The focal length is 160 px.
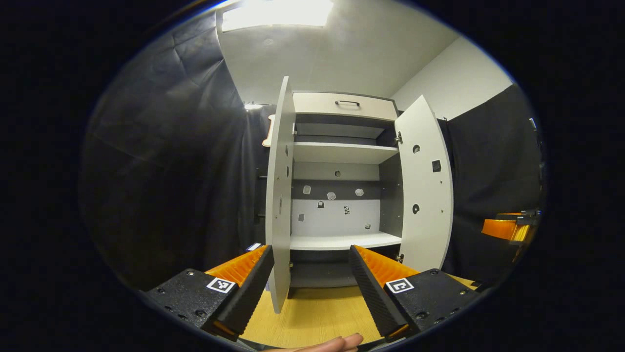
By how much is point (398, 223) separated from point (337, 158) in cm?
46.7

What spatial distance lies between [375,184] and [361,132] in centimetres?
34.5

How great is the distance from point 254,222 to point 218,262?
41.5cm

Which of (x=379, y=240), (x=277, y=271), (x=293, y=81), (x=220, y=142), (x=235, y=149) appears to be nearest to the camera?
(x=277, y=271)

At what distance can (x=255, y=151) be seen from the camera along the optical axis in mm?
1084

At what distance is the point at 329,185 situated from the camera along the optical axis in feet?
2.807

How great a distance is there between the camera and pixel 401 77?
1309mm

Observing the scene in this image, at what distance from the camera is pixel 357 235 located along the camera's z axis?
742 millimetres

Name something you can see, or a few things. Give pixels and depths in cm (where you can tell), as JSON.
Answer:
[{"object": "back panel", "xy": [337, 205], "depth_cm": 84.1}, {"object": "dark handle", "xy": [347, 102], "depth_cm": 64.1}, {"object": "shoe cabinet", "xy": [342, 161], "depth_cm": 83.9}, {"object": "wooden floor", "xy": [312, 313]}]

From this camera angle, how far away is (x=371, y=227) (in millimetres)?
818

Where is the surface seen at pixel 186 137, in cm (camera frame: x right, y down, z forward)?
(-56.4, -20.7, 51.0)

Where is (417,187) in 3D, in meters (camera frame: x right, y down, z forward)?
(0.378, 0.039, 0.467)

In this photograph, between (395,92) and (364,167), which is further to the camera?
(395,92)

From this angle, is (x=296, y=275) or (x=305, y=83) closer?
(x=296, y=275)

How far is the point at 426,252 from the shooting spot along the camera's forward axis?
0.354 metres

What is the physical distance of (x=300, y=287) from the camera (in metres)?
0.509

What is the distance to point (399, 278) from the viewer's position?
7.2 cm

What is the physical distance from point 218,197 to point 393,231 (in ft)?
3.182
